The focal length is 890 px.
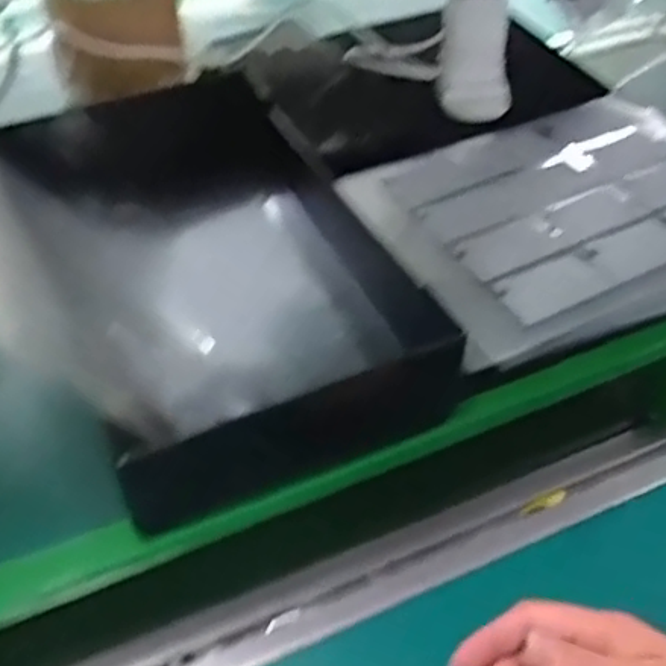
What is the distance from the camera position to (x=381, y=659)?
0.482 meters

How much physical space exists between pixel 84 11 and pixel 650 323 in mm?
379

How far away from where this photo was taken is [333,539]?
49.7cm

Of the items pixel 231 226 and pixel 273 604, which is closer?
pixel 273 604

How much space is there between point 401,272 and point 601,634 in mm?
205

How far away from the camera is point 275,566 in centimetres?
48.6

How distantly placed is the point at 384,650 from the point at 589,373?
189 millimetres

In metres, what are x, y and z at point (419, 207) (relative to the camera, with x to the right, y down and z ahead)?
(0.049, -0.071, 0.512)

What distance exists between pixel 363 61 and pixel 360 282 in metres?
0.200

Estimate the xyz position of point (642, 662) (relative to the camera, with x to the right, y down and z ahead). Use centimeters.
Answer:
(13.3, 14.1, 36.8)

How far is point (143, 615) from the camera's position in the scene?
1.518ft

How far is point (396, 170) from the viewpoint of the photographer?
1.755ft

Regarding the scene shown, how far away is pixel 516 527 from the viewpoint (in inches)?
19.91

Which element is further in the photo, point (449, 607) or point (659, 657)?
point (449, 607)

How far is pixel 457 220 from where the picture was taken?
493mm

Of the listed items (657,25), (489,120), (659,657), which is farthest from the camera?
(657,25)

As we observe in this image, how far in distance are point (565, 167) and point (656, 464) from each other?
187mm

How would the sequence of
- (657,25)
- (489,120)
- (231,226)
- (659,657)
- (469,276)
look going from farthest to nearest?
(657,25), (489,120), (231,226), (469,276), (659,657)

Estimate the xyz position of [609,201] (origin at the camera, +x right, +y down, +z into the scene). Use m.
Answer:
(0.153, -0.073, 0.496)

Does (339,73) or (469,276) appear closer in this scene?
(469,276)

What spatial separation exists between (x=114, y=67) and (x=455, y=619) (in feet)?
1.290

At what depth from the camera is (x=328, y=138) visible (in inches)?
29.52

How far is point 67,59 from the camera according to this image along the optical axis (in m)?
0.566
